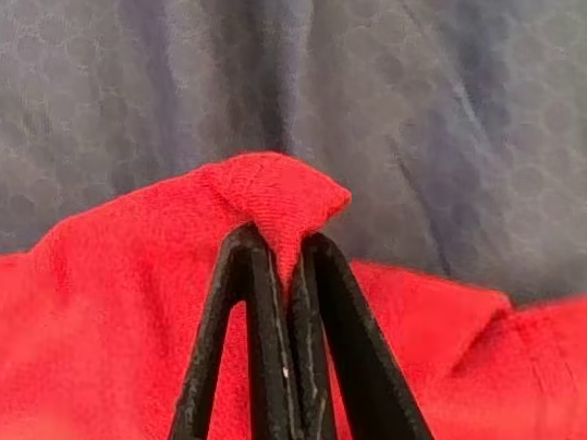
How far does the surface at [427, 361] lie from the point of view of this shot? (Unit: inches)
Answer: That's 6.0 inches.
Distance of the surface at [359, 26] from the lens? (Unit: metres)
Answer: Close to 0.168 metres.
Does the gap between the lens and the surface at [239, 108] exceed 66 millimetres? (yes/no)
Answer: yes
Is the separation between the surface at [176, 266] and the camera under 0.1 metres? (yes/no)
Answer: no
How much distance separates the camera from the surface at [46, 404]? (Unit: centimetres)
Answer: Depth: 14.6 centimetres.
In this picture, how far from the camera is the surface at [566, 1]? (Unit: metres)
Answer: The surface at [566, 1] sits about 0.168 metres away.
